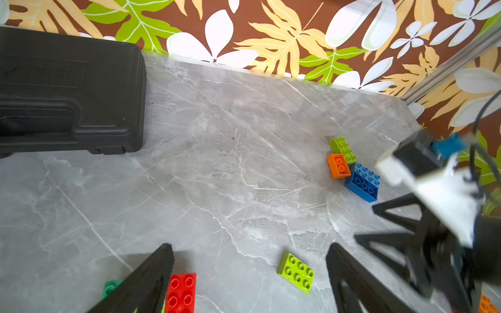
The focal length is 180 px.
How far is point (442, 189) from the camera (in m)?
0.151
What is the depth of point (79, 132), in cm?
22.9
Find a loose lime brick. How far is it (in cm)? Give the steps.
Location: (296, 272)
Opposite edges: (290, 281), (303, 263)
Span in the image = √((303 - 290)² + (281 - 263)²) = 22 px
True span ≈ 3.2 cm
Distance from the camera = focal length × true span / span in the image = 180 × 3.2 / 22 = 26.2 cm
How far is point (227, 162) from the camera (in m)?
0.336
